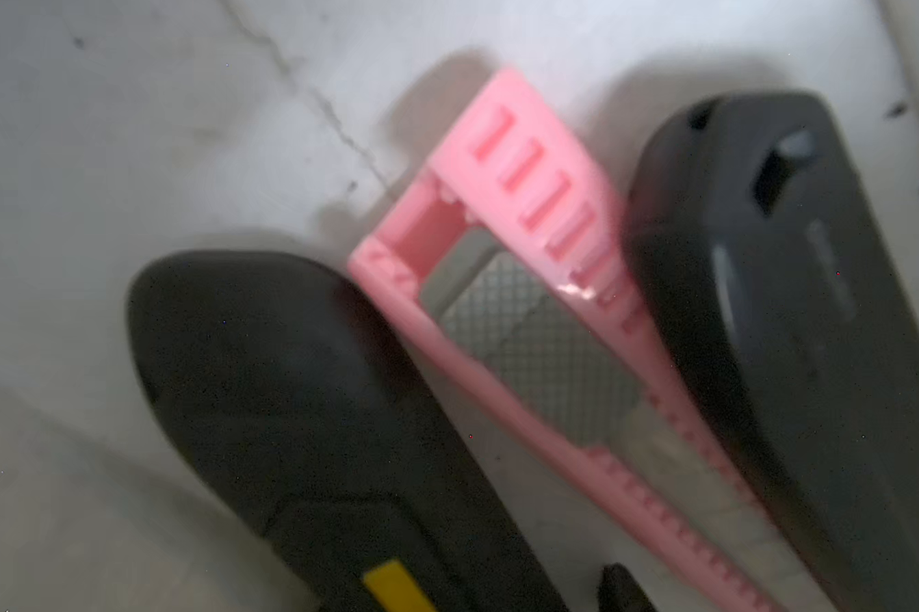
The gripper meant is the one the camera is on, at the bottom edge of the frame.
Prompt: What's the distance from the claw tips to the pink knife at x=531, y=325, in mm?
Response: 58 mm.

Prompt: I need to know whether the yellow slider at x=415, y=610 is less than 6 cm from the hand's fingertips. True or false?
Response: True.

